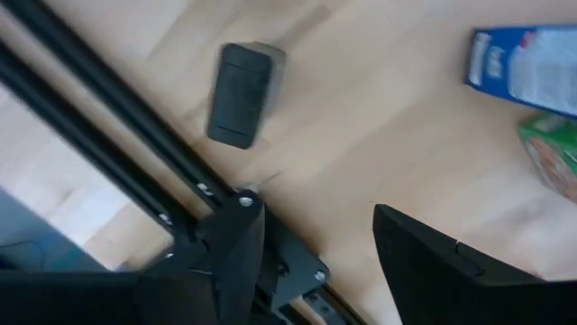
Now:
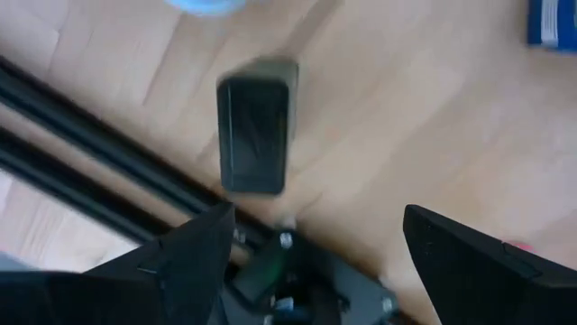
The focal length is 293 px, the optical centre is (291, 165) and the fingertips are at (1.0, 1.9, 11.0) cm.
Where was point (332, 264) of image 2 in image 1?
[281, 233]
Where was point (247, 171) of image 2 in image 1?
[227, 124]
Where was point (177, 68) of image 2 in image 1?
[185, 34]
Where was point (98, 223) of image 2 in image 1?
[82, 156]
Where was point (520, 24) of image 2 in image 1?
[460, 67]
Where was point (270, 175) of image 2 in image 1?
[245, 132]
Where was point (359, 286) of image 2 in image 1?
[299, 257]
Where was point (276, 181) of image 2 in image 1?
[248, 137]
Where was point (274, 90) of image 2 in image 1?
[263, 64]
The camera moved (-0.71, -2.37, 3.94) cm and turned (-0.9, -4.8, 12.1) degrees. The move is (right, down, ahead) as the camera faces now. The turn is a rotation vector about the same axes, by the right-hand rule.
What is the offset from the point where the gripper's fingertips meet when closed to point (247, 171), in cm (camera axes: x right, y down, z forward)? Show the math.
Same point in image 1: (227, 124)
Lens distortion: small
Without the rotation = (227, 124) rotated by (0.9, 4.8, -12.1) degrees = (245, 132)
Parallax in y = 132 - 171 = -39 px
Pixels from centre = 132 - 165 = -33 px
Depth = (focal length * move down - pixels from centre * move ahead) / parallax = (293 * (-2.37) - (-33) * 3.94) / (-39) = (-694.41 - (-130.02)) / (-39) = -564.39 / (-39) = 14.5 cm
Right of the camera = (x - centre x) * depth / focal length = (247 - 291) * 14.5 / 293 = -2.2 cm
Down from the camera = (y - centre y) * depth / focal length = (171 - 165) * 14.5 / 293 = 0.3 cm
From the fingertips = (right, down, depth) - fingertips = (-2.2, 0.3, 14.5) - (1.0, 1.9, 11.0) = (-3.2, -1.6, 3.5) cm
Would the fingertips close on that exact spot? no
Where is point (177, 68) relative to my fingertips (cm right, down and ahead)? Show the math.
Same point in image 1: (185, 34)
Lens distortion: small, but there's too little parallax to triangulate reliably
Depth ≈ 20.0 cm
Right of the camera = (x - centre x) * depth / focal length = (177 - 291) * 20.0 / 293 = -7.8 cm
Down from the camera = (y - centre y) * depth / focal length = (68 - 165) * 20.0 / 293 = -6.6 cm
From the fingertips = (right, down, depth) - fingertips = (-7.8, -6.6, 20.0) - (1.0, 1.9, 11.0) = (-8.8, -8.5, 9.0) cm
Would the fingertips close on that exact spot? no
